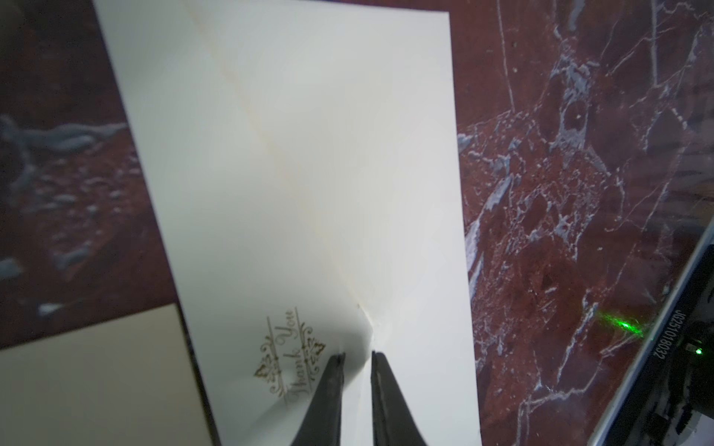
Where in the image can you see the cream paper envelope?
(308, 174)

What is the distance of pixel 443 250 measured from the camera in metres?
0.113

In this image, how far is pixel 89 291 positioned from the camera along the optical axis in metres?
0.068

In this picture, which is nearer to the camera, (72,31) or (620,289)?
(72,31)

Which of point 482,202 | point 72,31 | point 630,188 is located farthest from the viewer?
point 630,188

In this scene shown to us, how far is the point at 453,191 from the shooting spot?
112 millimetres

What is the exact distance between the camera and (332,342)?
9.7 cm

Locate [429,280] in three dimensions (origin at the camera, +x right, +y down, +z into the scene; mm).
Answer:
(33, 24, 112)

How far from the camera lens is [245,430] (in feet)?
0.287

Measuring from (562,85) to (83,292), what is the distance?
211 millimetres

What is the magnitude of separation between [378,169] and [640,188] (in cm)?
20.5

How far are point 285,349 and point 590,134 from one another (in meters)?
0.194

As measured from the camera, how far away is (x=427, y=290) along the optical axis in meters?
0.112

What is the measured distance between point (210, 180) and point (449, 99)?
96 mm

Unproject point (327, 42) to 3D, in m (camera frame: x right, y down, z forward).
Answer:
(-0.010, -0.057, 0.084)

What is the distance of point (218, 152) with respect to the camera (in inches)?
2.99

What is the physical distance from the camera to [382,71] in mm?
93

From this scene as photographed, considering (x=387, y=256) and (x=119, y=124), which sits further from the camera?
(x=387, y=256)
